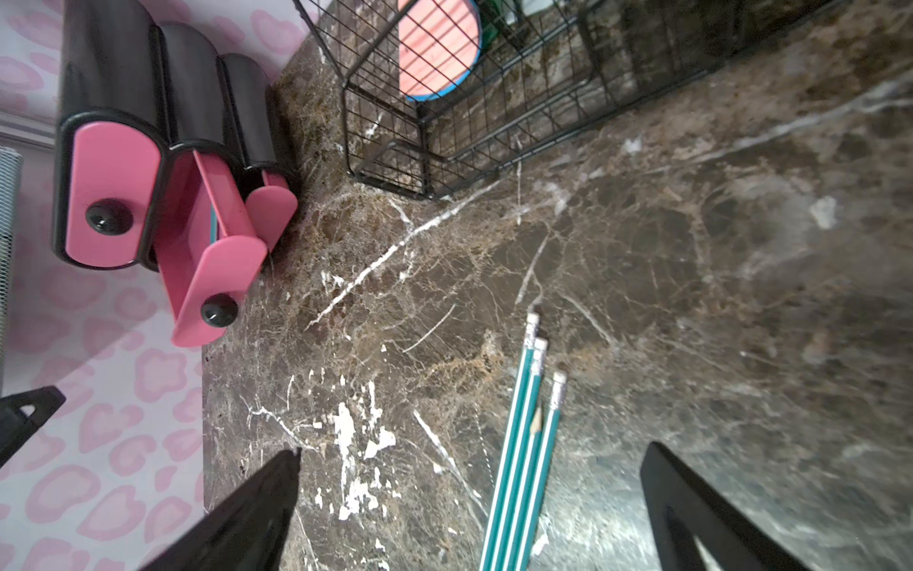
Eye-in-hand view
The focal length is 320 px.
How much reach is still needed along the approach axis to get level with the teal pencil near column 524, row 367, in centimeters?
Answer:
9.0
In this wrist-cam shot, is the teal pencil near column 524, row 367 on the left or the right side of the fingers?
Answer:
right
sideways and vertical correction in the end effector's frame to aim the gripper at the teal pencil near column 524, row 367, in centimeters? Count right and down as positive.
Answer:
[3.8, 3.8]
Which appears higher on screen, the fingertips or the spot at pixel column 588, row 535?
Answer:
the fingertips
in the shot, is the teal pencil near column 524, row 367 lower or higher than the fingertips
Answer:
higher
